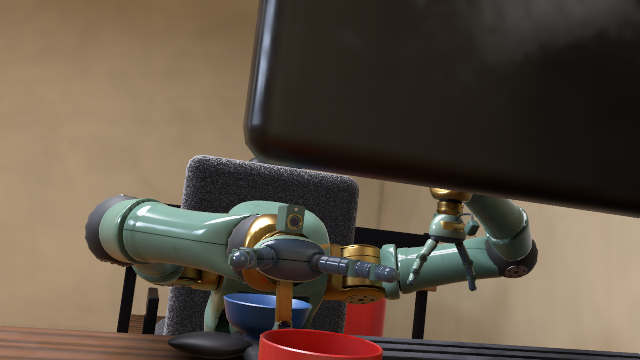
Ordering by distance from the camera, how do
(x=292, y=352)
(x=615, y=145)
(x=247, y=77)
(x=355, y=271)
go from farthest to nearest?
(x=247, y=77), (x=615, y=145), (x=355, y=271), (x=292, y=352)

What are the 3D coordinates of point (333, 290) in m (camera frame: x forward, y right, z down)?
(0.988, 0.024, 0.193)

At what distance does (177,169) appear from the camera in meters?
4.275

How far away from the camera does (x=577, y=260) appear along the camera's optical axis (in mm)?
2536

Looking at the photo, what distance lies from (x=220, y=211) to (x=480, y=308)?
2194 millimetres

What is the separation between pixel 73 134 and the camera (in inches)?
160.48

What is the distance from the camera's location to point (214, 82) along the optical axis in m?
4.394

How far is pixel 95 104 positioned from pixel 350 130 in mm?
4100

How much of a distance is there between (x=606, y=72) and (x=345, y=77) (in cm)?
24.1

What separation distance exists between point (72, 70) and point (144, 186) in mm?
979

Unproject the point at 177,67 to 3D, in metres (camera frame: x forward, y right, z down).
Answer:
(4.318, -1.088, -0.859)

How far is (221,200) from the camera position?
145.0 cm

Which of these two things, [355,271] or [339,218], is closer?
[355,271]

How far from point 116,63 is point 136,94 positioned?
0.266 meters

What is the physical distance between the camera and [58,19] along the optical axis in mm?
4091

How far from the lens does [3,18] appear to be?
3986 mm

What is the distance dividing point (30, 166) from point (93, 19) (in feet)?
3.810

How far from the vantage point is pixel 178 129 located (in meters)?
4.294

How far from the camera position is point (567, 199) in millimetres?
486

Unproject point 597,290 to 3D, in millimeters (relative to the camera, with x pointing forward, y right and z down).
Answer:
(2402, 1178, 469)

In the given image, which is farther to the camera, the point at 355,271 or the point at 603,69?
the point at 603,69

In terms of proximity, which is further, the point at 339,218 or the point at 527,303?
the point at 527,303

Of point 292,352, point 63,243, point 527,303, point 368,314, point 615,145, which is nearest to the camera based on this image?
point 292,352
